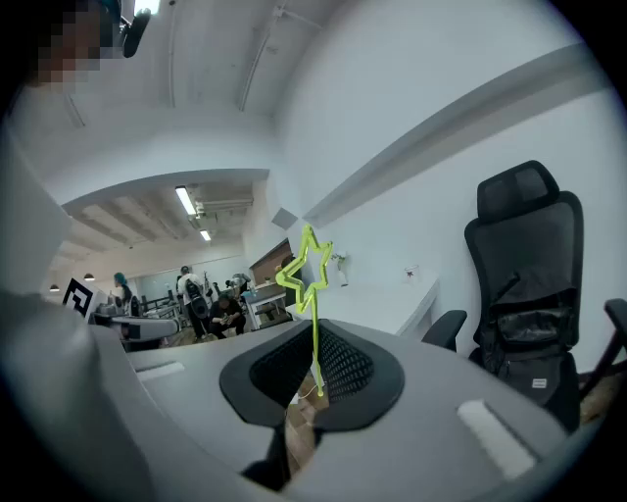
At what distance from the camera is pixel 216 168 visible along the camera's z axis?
124.1 cm

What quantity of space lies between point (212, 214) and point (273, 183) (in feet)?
11.44

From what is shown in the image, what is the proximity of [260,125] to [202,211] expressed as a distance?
2.90m

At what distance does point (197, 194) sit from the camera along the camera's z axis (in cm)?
290.4

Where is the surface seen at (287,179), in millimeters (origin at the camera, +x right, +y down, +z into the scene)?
(-302, -757, 1536)

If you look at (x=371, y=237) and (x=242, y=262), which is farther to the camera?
(x=242, y=262)

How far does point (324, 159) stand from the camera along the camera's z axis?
1015mm

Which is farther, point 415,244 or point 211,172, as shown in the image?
point 211,172

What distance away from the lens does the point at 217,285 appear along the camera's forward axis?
5676 millimetres

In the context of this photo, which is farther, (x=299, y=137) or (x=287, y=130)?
(x=287, y=130)

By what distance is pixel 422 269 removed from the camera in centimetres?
72.8

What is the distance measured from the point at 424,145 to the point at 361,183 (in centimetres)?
47.8

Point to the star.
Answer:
(305, 265)

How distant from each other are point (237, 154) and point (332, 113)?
1.12 m

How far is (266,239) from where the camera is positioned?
2.93 meters

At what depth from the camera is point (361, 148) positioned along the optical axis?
738mm

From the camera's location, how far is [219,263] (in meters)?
5.89

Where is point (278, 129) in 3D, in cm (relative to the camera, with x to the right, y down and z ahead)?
(-46.6, -152.9, 158.1)
